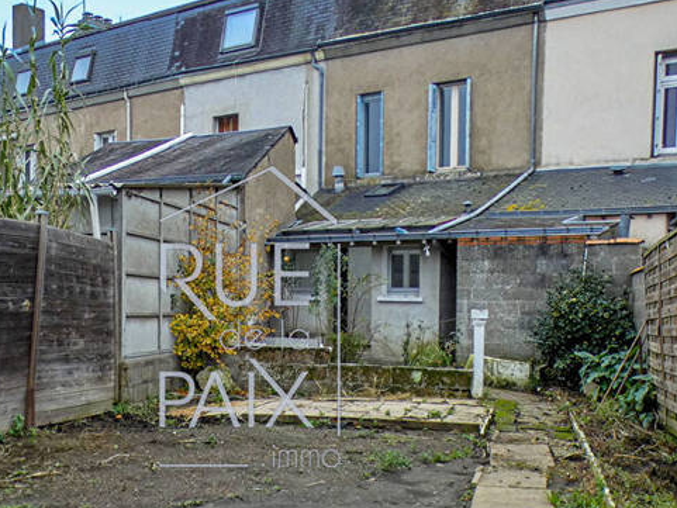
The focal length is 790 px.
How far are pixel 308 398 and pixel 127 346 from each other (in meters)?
2.37

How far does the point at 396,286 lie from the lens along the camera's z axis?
1343 centimetres

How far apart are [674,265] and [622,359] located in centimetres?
260

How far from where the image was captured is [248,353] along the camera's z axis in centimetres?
995

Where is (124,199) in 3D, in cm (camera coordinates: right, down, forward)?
(-235, -60, 854)

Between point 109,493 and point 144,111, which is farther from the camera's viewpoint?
point 144,111

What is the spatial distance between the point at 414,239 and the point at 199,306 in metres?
4.78

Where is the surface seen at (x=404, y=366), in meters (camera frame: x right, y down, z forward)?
(0.83, 1.47, 10.35)

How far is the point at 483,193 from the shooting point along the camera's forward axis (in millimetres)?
13820

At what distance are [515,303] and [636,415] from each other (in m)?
3.29

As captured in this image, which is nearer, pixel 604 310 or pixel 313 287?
pixel 604 310

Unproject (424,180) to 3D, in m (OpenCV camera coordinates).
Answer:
(1.52, -1.32, 15.09)

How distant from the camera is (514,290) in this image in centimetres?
1140

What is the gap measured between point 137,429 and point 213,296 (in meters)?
2.39

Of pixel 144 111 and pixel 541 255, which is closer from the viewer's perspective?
pixel 541 255

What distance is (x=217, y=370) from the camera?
919 cm

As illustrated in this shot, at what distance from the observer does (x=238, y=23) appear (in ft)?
56.2

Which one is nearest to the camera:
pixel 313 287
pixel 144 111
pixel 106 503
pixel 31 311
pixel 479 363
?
pixel 106 503

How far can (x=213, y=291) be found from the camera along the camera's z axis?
944 cm

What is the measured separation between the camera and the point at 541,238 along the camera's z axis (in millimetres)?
11298

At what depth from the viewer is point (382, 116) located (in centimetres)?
1554

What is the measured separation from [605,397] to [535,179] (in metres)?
5.48

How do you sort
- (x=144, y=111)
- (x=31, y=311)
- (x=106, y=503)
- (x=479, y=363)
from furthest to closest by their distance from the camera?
1. (x=144, y=111)
2. (x=479, y=363)
3. (x=31, y=311)
4. (x=106, y=503)
